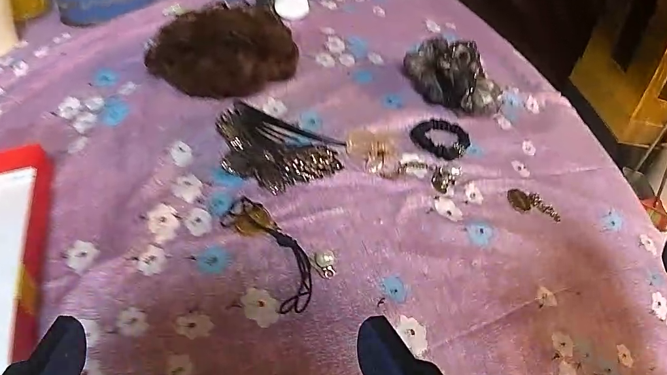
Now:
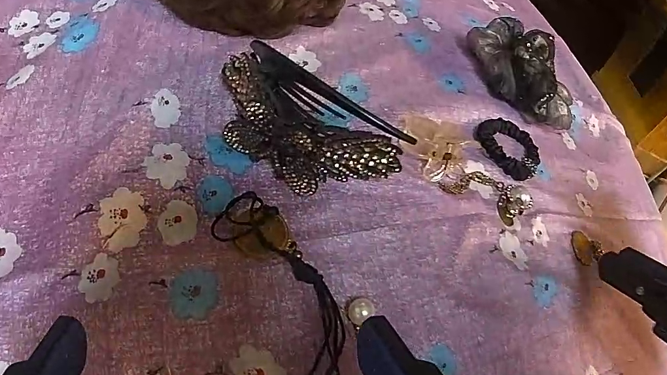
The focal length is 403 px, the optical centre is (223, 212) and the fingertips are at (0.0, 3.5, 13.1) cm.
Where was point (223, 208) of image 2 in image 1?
[226, 209]
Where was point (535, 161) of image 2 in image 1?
[463, 144]
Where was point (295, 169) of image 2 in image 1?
[270, 178]
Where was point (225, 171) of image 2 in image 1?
[226, 187]
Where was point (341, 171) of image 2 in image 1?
[302, 175]
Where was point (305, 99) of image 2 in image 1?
[274, 134]
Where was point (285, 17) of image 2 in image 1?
[256, 79]
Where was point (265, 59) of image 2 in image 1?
[243, 112]
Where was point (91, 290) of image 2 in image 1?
[146, 268]
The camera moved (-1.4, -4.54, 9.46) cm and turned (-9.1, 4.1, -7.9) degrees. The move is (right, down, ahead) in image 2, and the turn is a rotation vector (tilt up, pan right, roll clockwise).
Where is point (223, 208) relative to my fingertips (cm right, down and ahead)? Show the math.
Same point in image 1: (226, 209)
Lens distortion: small
With the camera's turn undone = (226, 209) rotated by (9.1, -4.1, 7.9) degrees = (202, 143)
Parallax in y = 143 - 208 = -65 px
Pixels from centre = 143 - 212 = -69 px
Depth = (focal length · move down - pixels from centre · move ahead) / parallax = (403 · (-4.54) - (-69) · 9.46) / (-65) = (-1829.62 - (-652.74)) / (-65) = -1176.88 / (-65) = 18.1 cm
Right of the camera = (x - centre x) · depth / focal length = (223 - 223) · 18.1 / 403 = 0.0 cm
Down from the camera = (y - centre y) · depth / focal length = (208 - 212) · 18.1 / 403 = -0.2 cm
Offset = (right, down, depth) - fingertips = (0.0, -0.2, 18.1) - (0.0, 3.5, 13.1) = (0.0, -3.7, 5.0) cm
Between the fingers? no
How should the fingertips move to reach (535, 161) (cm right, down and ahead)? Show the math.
Same point in image 1: (463, 144)
Lens distortion: too large to triangulate
Depth by eye ≈ 21.4 cm
Right of the camera ≈ 21.5 cm
Down from the camera ≈ -3.5 cm
Offset = (right, down, depth) - fingertips = (21.5, -3.5, 21.4) - (0.0, 3.5, 13.1) = (21.5, -7.0, 8.3) cm
Between the fingers? no
